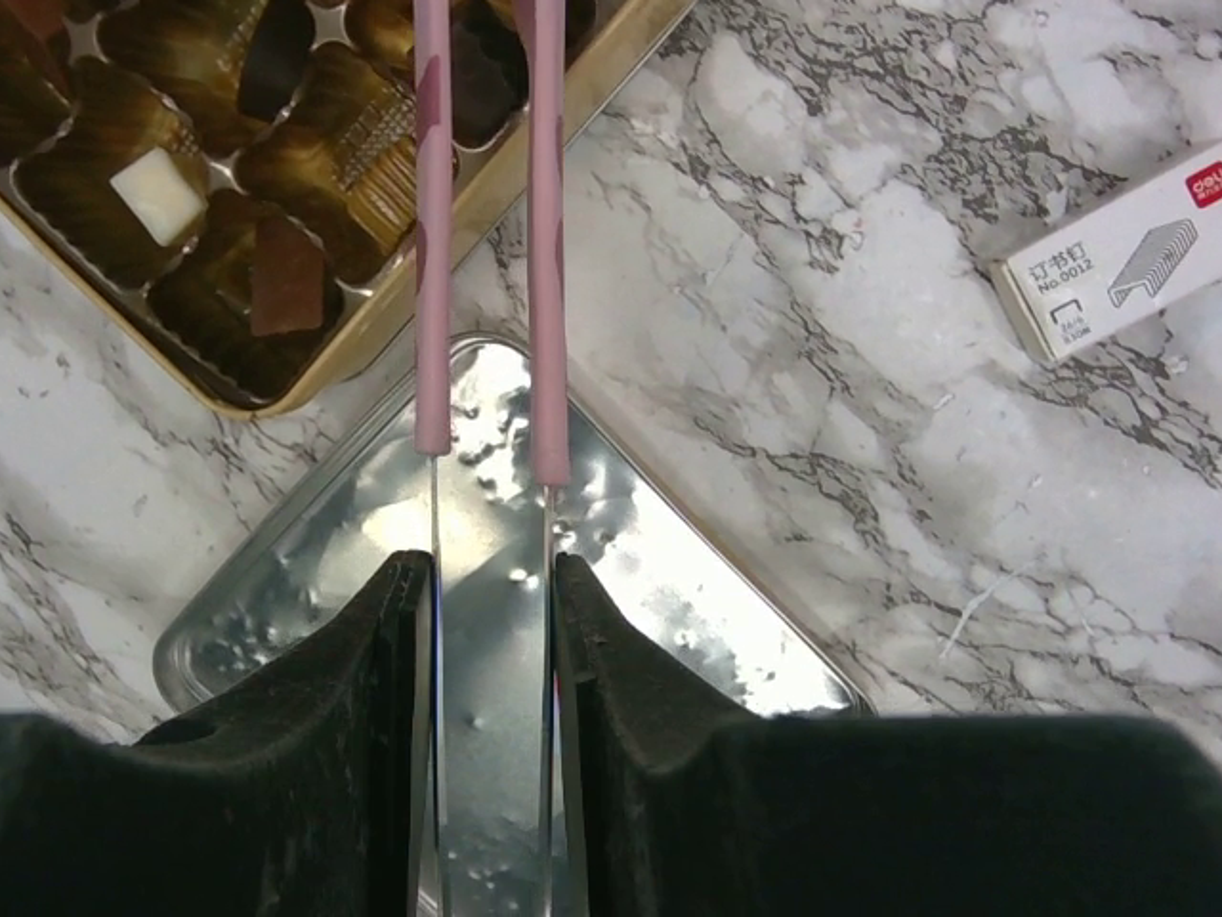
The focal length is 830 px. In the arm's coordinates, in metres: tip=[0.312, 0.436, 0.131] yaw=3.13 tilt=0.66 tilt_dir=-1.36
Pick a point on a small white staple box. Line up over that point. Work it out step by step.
Small white staple box: pixel (1175, 230)
Spot straight below the gripper: (570, 443)
Gap right in the picture ~ 0.149 m
Gap up in the picture ~ 0.061 m
Picture right, in the arm's axes = (cos(yaw), sin(yaw)) = (cos(3.13), sin(3.13)) = (-1.000, 0.012)
Picture up, in the arm's axes = (-sin(yaw), cos(yaw)) = (-0.012, -1.000)
Move = gap right * picture right + gap up * picture up = 0.149 * (-1.000, 0.012) + 0.061 * (-0.012, -1.000) = (-0.150, -0.059) m
Goal = tip + move = (0.312, 0.436) + (-0.150, -0.059) = (0.162, 0.377) m
Length of the move = sqrt((-0.150)**2 + (-0.059)**2) = 0.161 m
Lined up before the move (within 0.02 m)? 0.161 >= 0.02, so no
